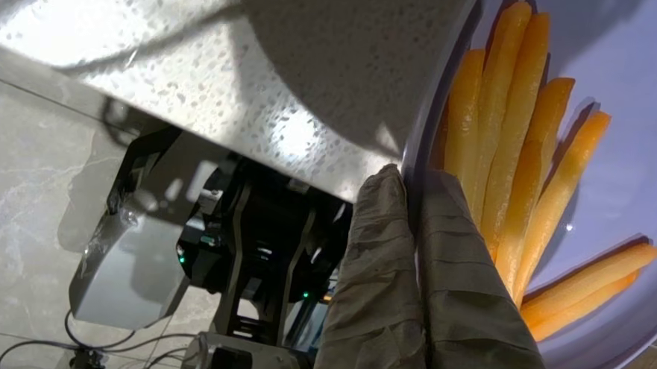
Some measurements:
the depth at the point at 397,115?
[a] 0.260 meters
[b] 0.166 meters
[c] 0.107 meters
a
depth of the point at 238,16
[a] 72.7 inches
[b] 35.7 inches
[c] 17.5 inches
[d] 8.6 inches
d
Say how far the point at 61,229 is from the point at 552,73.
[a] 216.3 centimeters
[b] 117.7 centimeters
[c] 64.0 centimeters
b
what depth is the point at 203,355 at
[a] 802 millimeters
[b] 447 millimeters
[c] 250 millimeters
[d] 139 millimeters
a
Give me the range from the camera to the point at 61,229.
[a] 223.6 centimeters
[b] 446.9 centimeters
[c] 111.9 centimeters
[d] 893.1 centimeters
c
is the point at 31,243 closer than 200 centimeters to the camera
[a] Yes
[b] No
a
